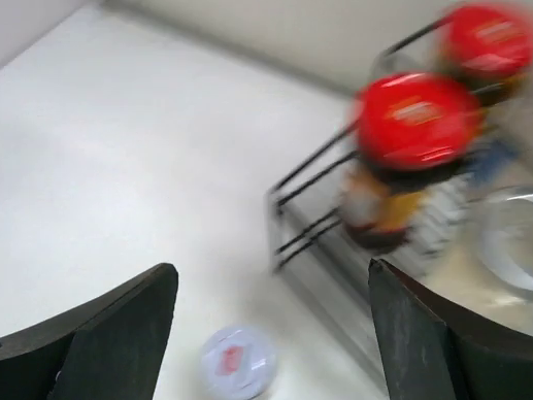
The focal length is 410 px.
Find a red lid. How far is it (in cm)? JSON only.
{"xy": [419, 121], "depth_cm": 22.4}
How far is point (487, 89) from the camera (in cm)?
25.6
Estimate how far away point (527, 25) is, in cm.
26.1
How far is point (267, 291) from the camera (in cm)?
46.5
